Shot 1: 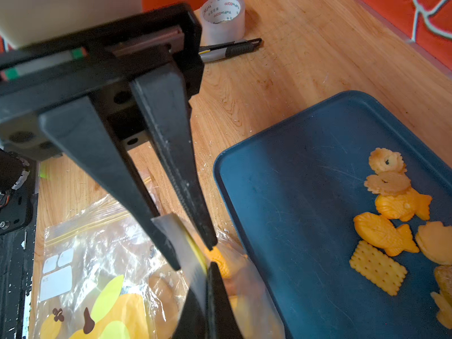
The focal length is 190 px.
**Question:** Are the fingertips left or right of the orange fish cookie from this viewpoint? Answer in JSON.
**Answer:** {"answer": "left"}

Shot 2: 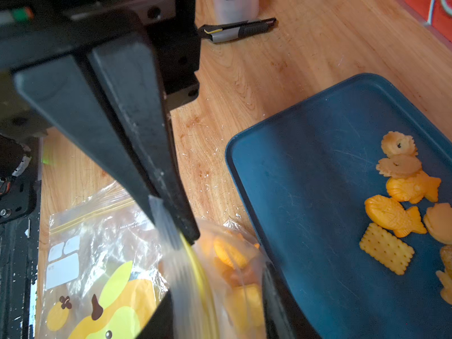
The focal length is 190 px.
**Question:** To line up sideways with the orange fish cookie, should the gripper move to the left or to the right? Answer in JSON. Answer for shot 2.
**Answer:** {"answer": "right"}

